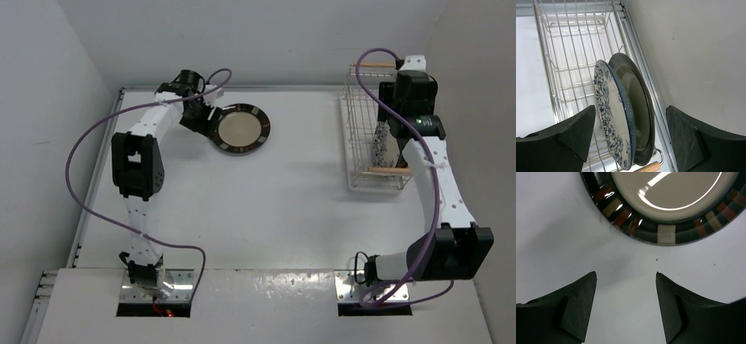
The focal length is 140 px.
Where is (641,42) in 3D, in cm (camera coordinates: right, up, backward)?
(3.1, 16.8, -52.1)

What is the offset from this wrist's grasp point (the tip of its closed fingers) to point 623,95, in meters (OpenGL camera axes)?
(-0.011, 0.011, -0.051)

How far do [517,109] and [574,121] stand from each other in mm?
356

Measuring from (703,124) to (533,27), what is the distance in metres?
0.499

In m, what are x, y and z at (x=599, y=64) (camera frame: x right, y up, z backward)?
(-0.071, 0.048, -0.291)

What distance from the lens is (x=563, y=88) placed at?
0.391m

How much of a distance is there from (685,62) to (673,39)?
6.9 cm

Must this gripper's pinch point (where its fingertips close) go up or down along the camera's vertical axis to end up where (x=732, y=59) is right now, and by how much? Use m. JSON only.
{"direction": "up", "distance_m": 0.074}

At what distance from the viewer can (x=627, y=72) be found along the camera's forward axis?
246 millimetres

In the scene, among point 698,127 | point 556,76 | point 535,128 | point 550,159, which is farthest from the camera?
point 556,76

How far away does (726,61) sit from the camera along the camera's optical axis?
0.883ft

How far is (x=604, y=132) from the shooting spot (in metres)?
0.382

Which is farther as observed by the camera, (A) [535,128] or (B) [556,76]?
(B) [556,76]

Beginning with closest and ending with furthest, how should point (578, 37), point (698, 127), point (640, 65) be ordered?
point (698, 127) → point (578, 37) → point (640, 65)

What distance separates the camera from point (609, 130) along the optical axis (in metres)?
0.355

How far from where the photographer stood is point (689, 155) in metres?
0.090

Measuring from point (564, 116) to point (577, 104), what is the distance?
0.149 ft

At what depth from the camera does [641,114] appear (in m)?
0.234

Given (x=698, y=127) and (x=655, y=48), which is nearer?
(x=698, y=127)

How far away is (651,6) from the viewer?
42.1cm

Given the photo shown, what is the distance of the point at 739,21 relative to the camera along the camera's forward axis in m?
0.232

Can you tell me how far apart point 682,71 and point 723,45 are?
0.128 m

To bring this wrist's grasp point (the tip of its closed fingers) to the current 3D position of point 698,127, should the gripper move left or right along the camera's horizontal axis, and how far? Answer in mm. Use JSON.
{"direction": "right", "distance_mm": 43}

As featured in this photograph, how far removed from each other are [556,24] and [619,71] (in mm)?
301

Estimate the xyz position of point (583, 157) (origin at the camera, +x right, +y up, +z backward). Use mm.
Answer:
(-39, -55, -111)

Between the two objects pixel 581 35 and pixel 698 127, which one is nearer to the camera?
pixel 698 127

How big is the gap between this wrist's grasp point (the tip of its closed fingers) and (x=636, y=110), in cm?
9.8
